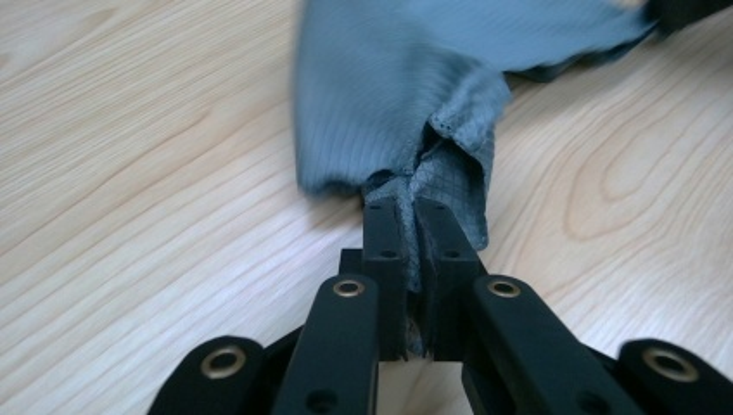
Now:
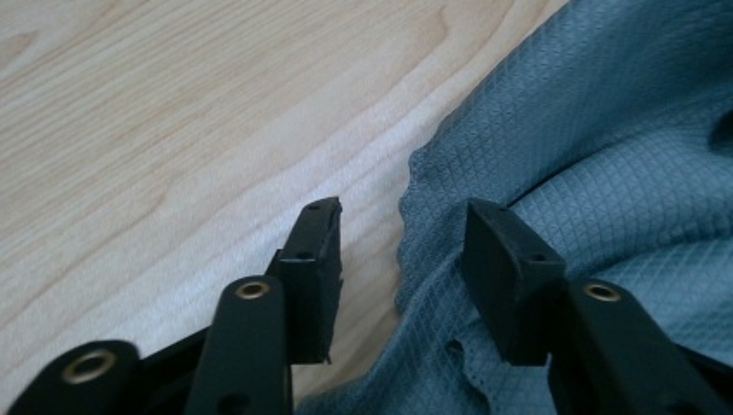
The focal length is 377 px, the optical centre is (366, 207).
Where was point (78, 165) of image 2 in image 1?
[143, 93]
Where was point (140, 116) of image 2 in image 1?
[191, 60]
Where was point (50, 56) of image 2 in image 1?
[124, 23]
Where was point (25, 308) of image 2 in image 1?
[101, 185]
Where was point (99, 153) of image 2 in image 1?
[159, 85]
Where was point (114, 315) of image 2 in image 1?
[168, 190]
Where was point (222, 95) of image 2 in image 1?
[255, 45]
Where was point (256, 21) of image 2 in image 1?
out of view
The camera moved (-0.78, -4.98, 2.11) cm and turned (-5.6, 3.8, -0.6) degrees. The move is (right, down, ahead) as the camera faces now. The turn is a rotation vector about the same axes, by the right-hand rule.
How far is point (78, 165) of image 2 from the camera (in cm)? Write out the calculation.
In image 1: (143, 93)
Lens distortion: small
Without the rotation = (143, 93) rotated by (5.6, -3.8, 0.6) degrees = (100, 43)
Parallax in y = 43 - 165 = -122 px
Pixels from centre = 43 - 207 = -164 px
Depth = (focal length * move down - pixels from centre * move ahead) / parallax = (377 * (-4.98) - (-164) * 2.11) / (-122) = (-1877.46 - (-346.04)) / (-122) = -1531.42 / (-122) = 12.6 cm
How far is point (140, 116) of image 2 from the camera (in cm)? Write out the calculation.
In image 1: (191, 60)
Lens distortion: small
Without the rotation = (191, 60) rotated by (5.6, -3.8, 0.6) degrees = (152, 7)
Parallax in y = 7 - 116 = -109 px
Pixels from centre = 7 - 207 = -200 px
Depth = (focal length * move down - pixels from centre * move ahead) / parallax = (377 * (-4.98) - (-200) * 2.11) / (-109) = (-1877.46 - (-422)) / (-109) = -1455.46 / (-109) = 13.4 cm
